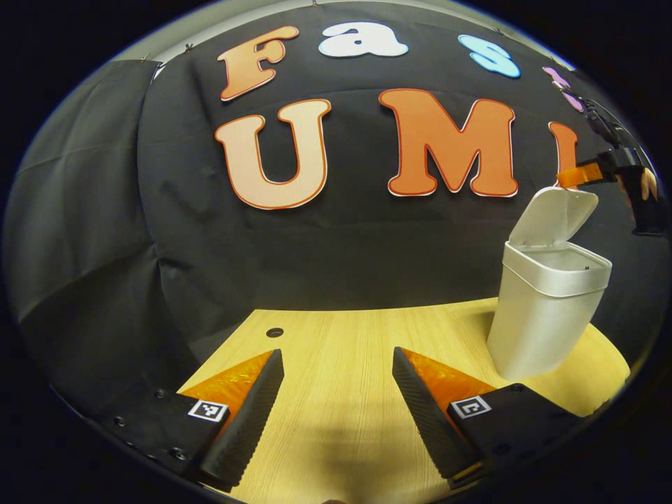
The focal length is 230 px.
Operator: How far off is the table near (348, 343) from whoever took this picture in inches?
Robot: 21.6
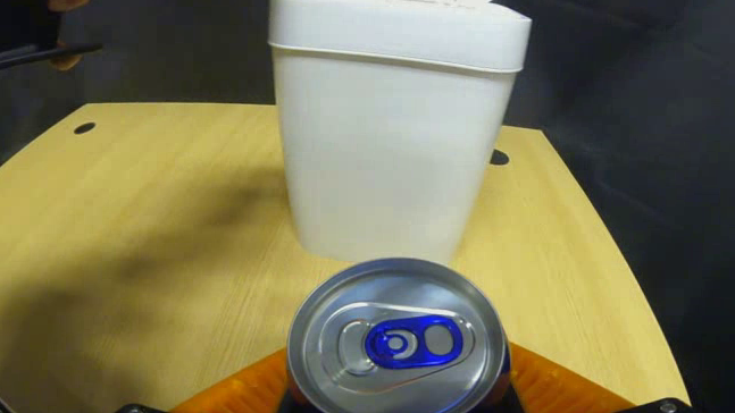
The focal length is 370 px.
Operator: How far off is the pop can near (399, 350) from whoever took this picture in inches?
Robot: 4.2
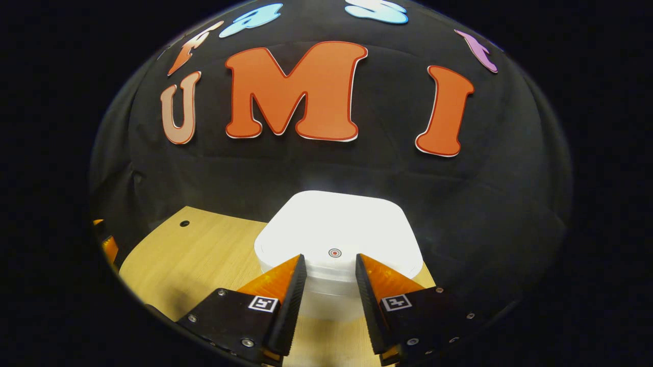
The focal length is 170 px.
Operator: How far off is the spot at pixel (218, 194) from whoever took this picture in inches?
Robot: 20.6
